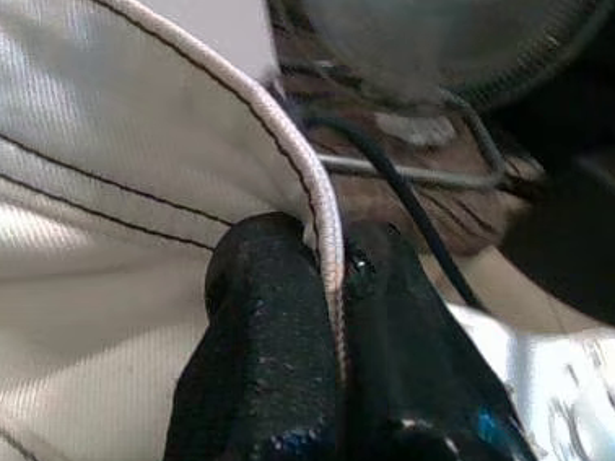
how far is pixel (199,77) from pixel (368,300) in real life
3.9 centimetres.

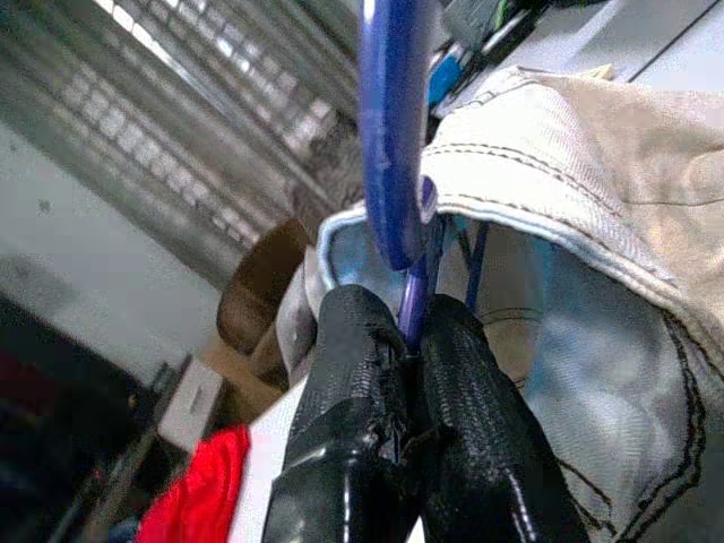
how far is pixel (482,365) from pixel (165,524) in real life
78.5 centimetres.

